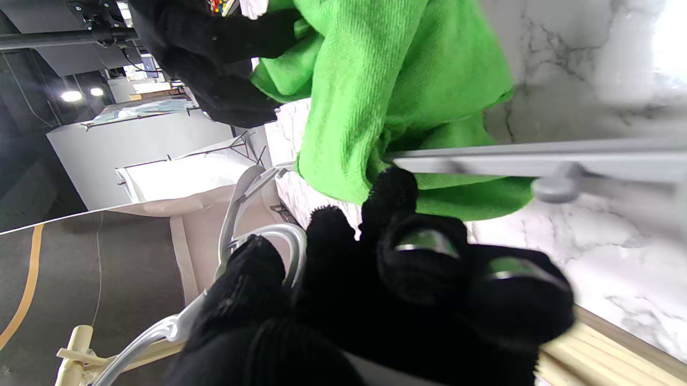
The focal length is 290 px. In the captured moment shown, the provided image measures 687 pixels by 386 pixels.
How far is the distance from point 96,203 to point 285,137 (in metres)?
4.890

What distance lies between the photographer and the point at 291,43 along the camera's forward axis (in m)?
0.180

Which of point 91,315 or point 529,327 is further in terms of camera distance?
point 91,315

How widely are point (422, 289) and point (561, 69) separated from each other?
0.642 ft

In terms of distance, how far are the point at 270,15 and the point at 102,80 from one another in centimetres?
589.4

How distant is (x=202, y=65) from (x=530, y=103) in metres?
0.230

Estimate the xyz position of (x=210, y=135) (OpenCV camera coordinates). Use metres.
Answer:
(-1.608, -0.886, 3.719)

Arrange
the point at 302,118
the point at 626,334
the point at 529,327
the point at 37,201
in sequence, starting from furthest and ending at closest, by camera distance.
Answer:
1. the point at 37,201
2. the point at 302,118
3. the point at 626,334
4. the point at 529,327

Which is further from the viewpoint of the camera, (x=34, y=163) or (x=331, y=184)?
(x=34, y=163)

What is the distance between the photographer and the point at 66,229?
2.498 feet

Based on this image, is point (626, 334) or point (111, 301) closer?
point (626, 334)

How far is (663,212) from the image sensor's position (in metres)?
0.160

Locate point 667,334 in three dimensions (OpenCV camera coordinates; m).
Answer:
(0.201, 0.079, 0.173)

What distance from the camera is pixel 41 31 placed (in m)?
0.872

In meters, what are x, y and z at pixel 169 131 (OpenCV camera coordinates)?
(-2.085, -0.913, 3.627)

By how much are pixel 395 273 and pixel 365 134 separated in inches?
3.31

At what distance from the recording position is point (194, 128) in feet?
11.957

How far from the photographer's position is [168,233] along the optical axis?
2.513 feet

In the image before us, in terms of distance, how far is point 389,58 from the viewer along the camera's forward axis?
12.9cm

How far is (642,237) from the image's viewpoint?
0.172 metres

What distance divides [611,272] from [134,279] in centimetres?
81.1

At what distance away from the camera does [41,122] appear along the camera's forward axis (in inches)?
177.30

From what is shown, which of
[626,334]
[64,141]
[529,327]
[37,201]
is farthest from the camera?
[37,201]
